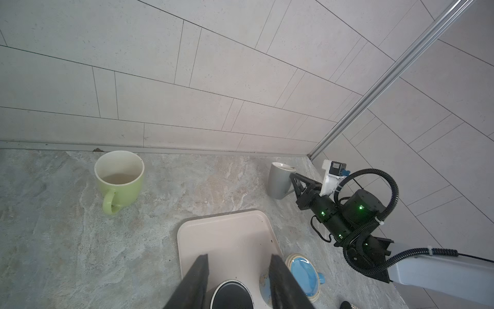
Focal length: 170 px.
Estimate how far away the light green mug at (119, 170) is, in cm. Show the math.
Real span: about 11.4 cm
Edges: (115, 151), (127, 205)
Apparent span = sqrt((127 - 115)^2 + (205 - 151)^2) = 55 px
Distance from the camera = focal length * real span / apparent span = 170 * 11.4 / 55 = 35.2 cm
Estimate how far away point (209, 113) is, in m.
0.537
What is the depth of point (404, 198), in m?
0.629
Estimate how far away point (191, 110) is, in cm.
50.8
